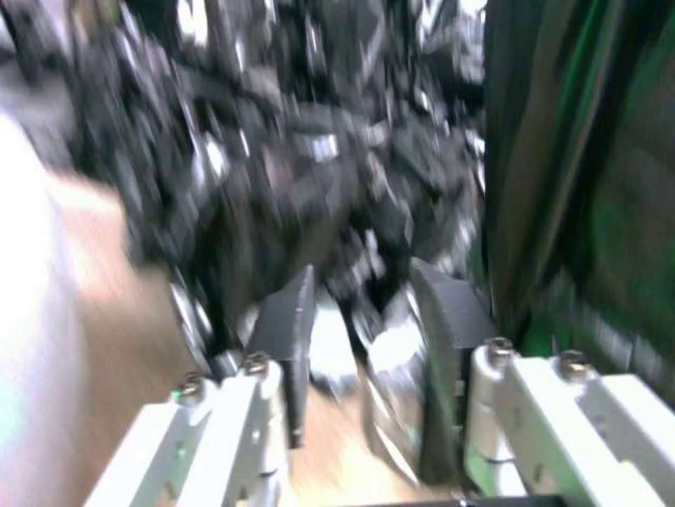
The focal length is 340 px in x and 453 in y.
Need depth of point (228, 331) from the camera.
41 centimeters
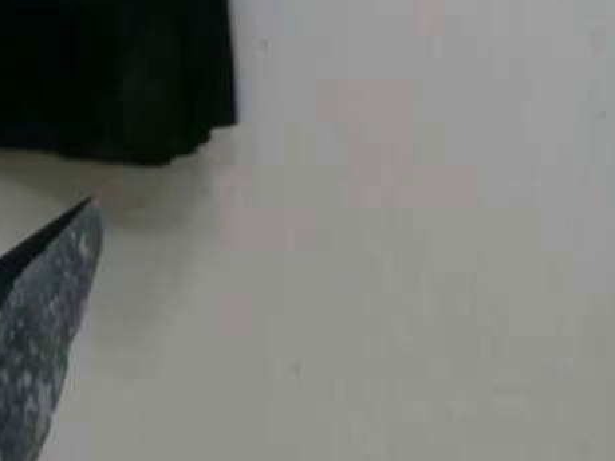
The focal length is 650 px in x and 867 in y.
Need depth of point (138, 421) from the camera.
52 centimeters
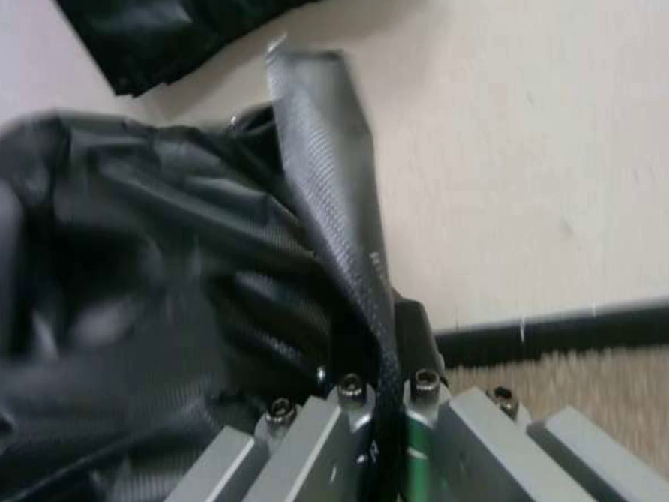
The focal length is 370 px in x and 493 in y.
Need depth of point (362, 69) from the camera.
34 centimeters
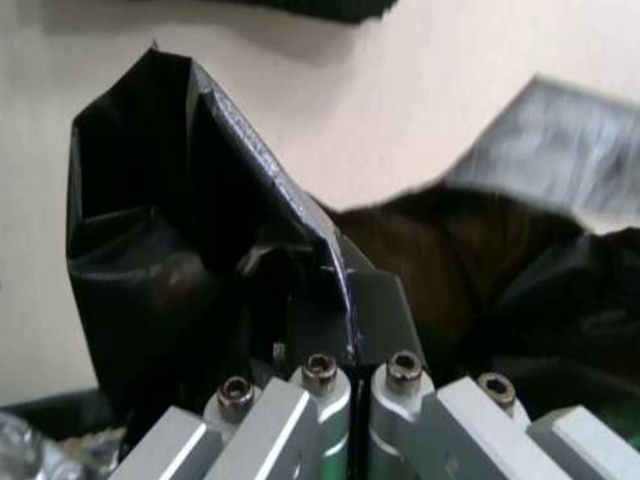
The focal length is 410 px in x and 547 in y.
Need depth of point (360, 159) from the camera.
52 centimeters
